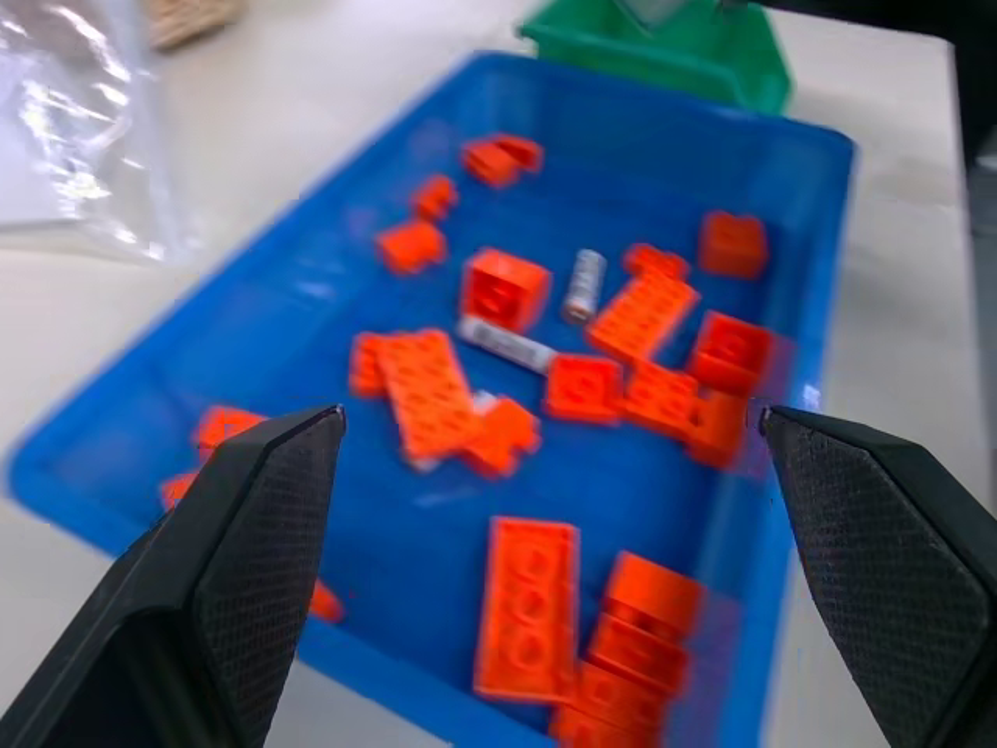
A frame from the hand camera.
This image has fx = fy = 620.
> Give the depth of the battery at column 580, row 307 relative to the camera. Answer in a sentence.
I'd say 29.7 cm.
> So how long's the small orange block at column 527, row 642? Tell me briefly.
Around 5.9 cm long.
> The small orange block at column 527, row 642: how wide? Answer in a sentence.
It measures about 3.0 cm.
> What is the true 3D distance from the battery at column 580, row 307 to the small orange block at column 527, row 642? Tell me briefly.
Best guess: 15.9 cm.
